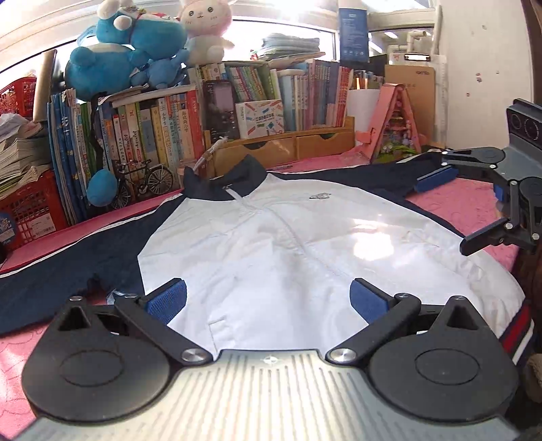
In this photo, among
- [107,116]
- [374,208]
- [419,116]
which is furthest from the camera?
[419,116]

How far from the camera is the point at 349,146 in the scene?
0.776 m

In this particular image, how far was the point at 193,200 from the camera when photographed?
1.515 ft

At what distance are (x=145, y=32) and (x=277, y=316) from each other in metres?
0.598

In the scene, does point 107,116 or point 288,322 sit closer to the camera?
point 288,322

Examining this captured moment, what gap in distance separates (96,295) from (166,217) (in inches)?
8.08

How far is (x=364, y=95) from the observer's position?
2.278 ft

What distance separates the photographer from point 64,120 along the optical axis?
35.3 cm

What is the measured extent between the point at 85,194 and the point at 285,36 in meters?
0.696

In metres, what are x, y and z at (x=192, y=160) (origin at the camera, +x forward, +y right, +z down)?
(0.564, -0.181, -0.140)

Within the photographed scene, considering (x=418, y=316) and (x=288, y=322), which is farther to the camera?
(x=288, y=322)

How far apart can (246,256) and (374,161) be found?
54.5cm

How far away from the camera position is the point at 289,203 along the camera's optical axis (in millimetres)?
408

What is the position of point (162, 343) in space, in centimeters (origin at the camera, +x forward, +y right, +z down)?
(6.4, -3.2, 3.6)

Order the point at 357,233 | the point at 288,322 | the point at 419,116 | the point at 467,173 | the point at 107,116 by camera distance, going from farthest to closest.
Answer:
the point at 419,116 → the point at 107,116 → the point at 357,233 → the point at 467,173 → the point at 288,322

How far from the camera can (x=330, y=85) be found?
719mm

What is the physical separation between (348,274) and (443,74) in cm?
76.4

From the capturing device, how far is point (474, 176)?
0.697 ft

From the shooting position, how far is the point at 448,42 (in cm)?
49.3

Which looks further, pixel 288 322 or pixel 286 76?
pixel 286 76

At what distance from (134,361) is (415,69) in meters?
0.930

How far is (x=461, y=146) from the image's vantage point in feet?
1.984

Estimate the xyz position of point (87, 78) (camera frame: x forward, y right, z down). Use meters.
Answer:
(0.363, -0.381, -0.296)
